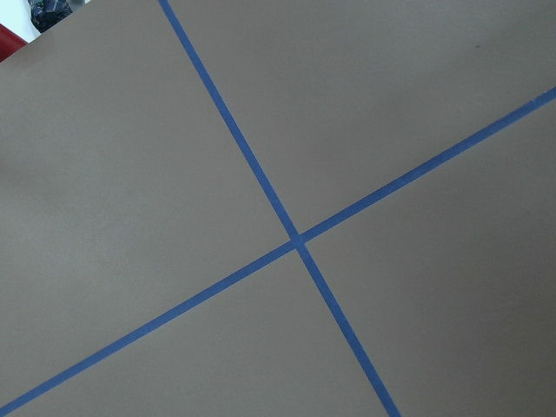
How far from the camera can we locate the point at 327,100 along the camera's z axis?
431 mm

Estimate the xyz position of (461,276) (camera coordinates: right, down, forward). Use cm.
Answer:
(17.3, 6.2, 38.1)

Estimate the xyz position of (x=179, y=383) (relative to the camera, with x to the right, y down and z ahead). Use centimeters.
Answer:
(-10.2, 17.8, 41.7)

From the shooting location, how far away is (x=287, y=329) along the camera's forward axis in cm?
40.4

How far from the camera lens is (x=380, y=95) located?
0.42m

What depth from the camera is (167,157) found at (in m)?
0.46

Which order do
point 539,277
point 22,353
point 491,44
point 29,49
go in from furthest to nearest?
point 29,49
point 22,353
point 491,44
point 539,277

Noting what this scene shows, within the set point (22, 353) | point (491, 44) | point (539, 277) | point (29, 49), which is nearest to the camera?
point (539, 277)

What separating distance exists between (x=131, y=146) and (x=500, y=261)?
40.7cm

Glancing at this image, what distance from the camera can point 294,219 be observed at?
41.9 centimetres

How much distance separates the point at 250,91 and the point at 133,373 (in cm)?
33.0

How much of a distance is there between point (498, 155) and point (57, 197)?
1.583 feet

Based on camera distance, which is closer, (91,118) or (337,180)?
(337,180)

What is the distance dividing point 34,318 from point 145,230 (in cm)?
16.5

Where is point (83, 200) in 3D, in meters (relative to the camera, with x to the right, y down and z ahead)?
(-0.226, -0.012, 0.470)

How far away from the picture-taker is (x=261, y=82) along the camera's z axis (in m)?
0.45

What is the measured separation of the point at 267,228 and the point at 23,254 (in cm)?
29.4

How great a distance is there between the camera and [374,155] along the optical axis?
0.41 meters

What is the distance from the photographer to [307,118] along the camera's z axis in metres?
0.43

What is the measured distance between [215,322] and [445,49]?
36.9 cm

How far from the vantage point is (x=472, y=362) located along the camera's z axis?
0.37 meters

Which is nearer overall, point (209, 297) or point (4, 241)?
point (209, 297)

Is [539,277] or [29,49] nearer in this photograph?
[539,277]
